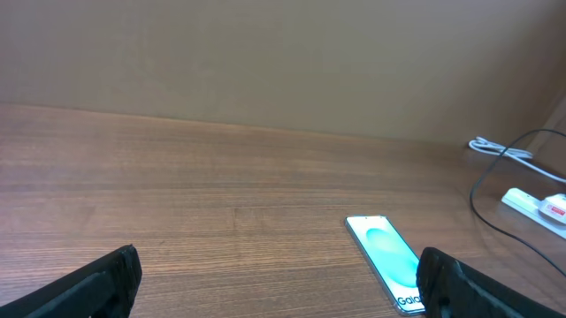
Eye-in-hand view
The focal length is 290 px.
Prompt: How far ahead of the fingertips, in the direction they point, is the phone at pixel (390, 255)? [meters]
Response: The approach depth from the fingertips to the phone at pixel (390, 255) is about 0.197 meters.

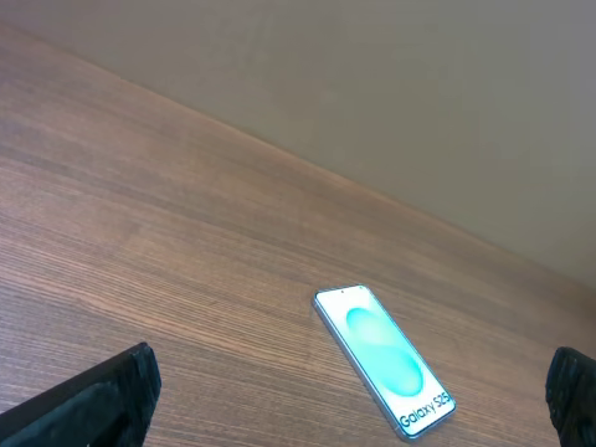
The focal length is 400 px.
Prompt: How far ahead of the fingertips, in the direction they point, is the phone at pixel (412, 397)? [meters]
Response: The approach depth from the fingertips to the phone at pixel (412, 397) is about 0.160 meters.

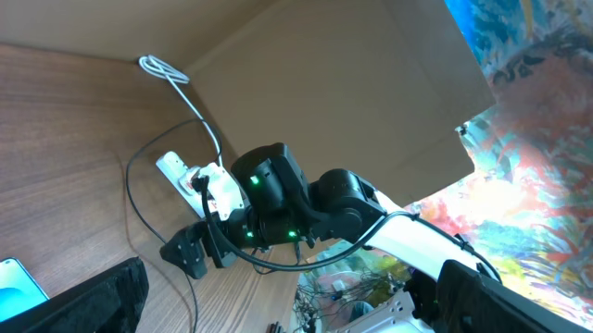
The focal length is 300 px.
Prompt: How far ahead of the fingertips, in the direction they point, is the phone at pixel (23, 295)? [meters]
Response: The approach depth from the fingertips to the phone at pixel (23, 295) is about 0.164 meters.

